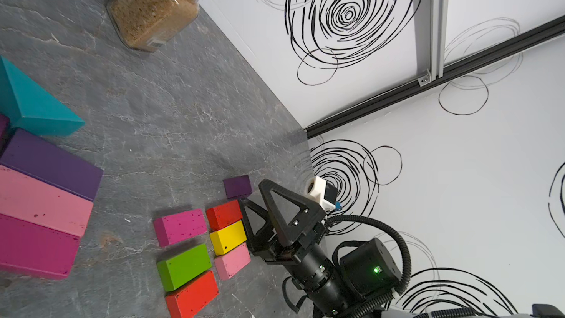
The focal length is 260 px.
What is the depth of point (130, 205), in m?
0.256
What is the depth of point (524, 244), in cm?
60.3
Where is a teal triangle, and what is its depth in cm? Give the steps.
Position in the image: (26, 102)
Endpoints: (11, 127), (42, 88)
Size in the image = √((42 - 11)² + (127 - 88)²) = 50 px
Physical size ≈ 3.3 cm
Depth = focal length · physical size / size in the image = 260 · 3.3 / 50 = 17.2 cm
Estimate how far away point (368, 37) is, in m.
0.665
